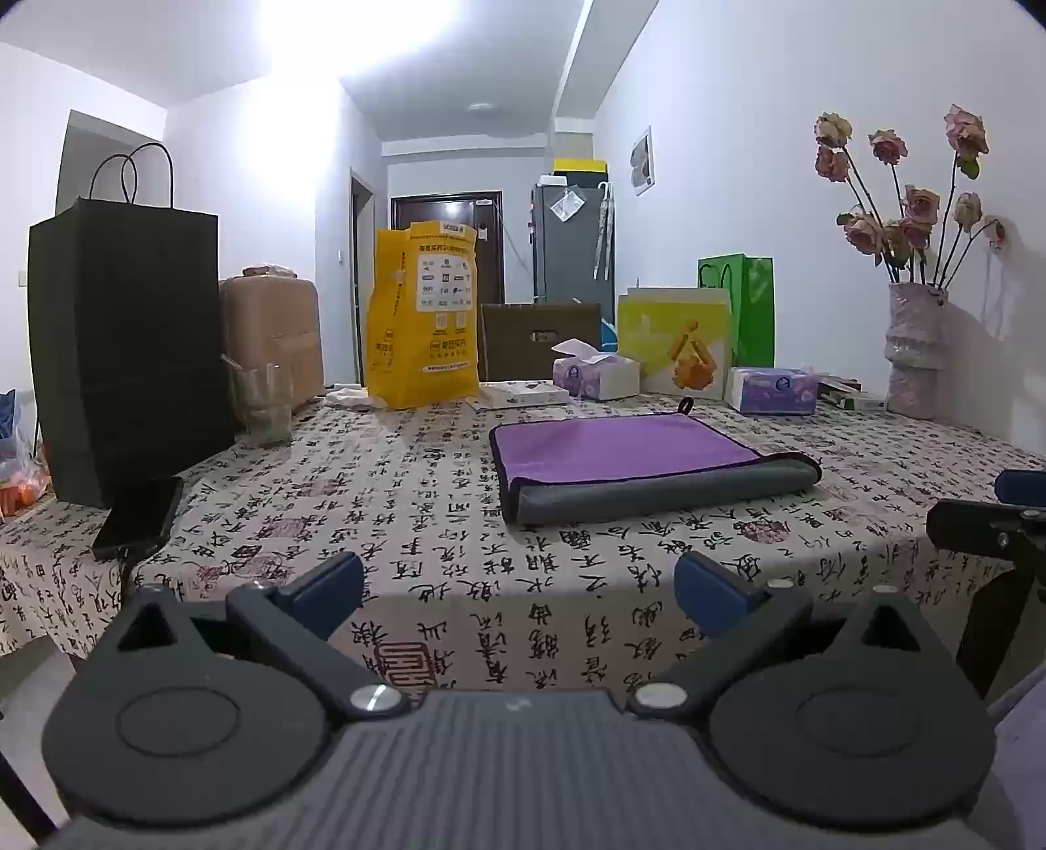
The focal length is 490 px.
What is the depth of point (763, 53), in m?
1.034
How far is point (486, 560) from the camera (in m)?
0.309
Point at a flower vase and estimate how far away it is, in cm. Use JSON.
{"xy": [916, 354], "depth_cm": 61.6}
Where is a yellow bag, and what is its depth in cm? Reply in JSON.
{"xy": [425, 321], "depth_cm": 74.6}
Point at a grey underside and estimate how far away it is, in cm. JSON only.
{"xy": [643, 493], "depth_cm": 36.9}
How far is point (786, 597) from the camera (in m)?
0.083
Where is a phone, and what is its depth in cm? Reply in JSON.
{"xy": [141, 517], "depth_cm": 32.7}
